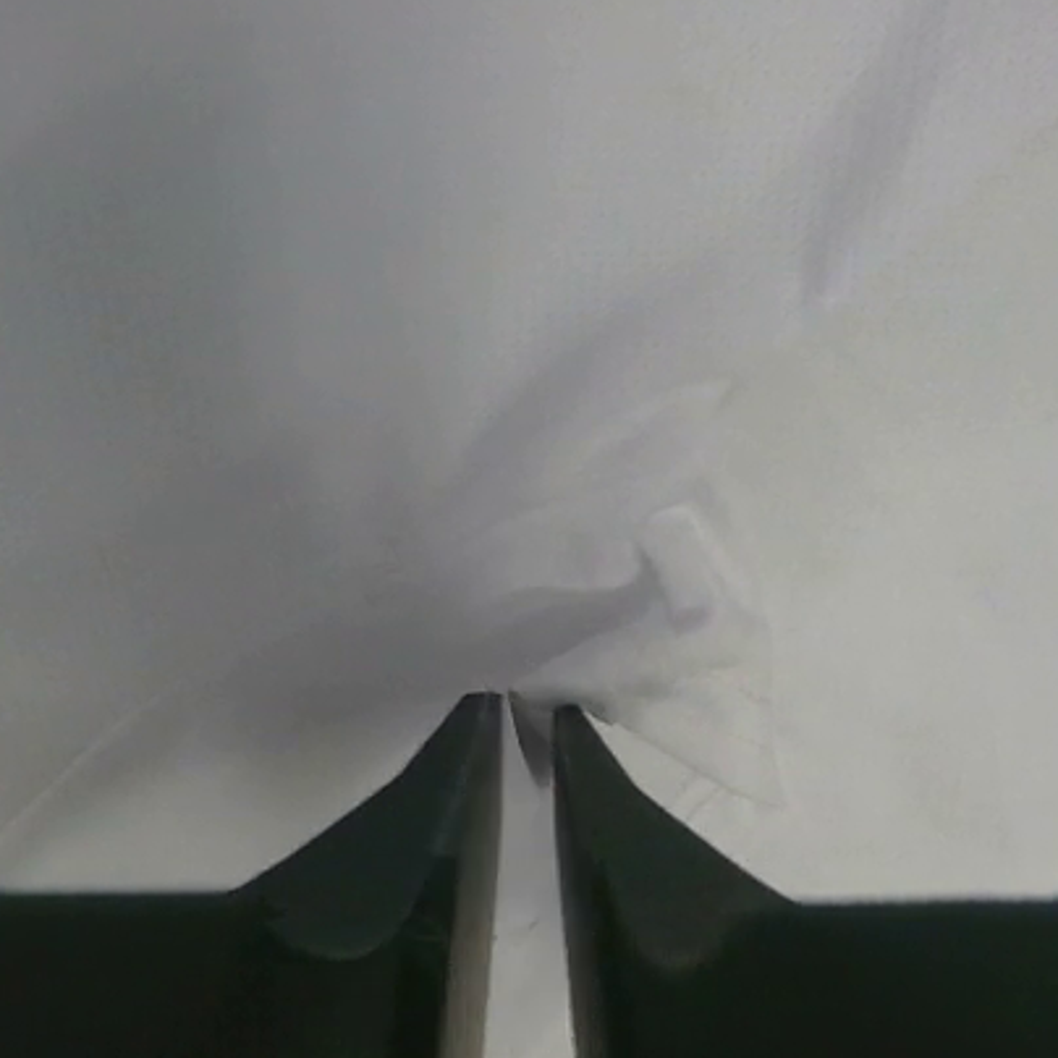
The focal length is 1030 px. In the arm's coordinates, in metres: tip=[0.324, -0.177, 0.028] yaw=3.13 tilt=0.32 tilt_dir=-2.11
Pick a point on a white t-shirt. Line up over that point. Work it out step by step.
White t-shirt: pixel (629, 587)
Going straight down, the gripper lands at: (506, 661)
Offset right in the image ≈ 0.019 m
Offset up in the image ≈ 0.012 m
Image right, in the arm's axes = (cos(yaw), sin(yaw)) = (cos(3.13), sin(3.13)) = (-1.000, 0.012)
Image up, in the arm's axes = (-sin(yaw), cos(yaw)) = (-0.012, -1.000)
Move = offset right × image right + offset up × image up = 0.019 × (-1.000, 0.012) + 0.012 × (-0.012, -1.000) = (-0.019, -0.012) m
New position = tip + move = (0.324, -0.177) + (-0.019, -0.012) = (0.305, -0.189) m
Length of the move = √((-0.019)² + (-0.012)²) = 0.022 m
Lined up before the move (within 0.02 m)? 0.022 ≥ 0.02, so no
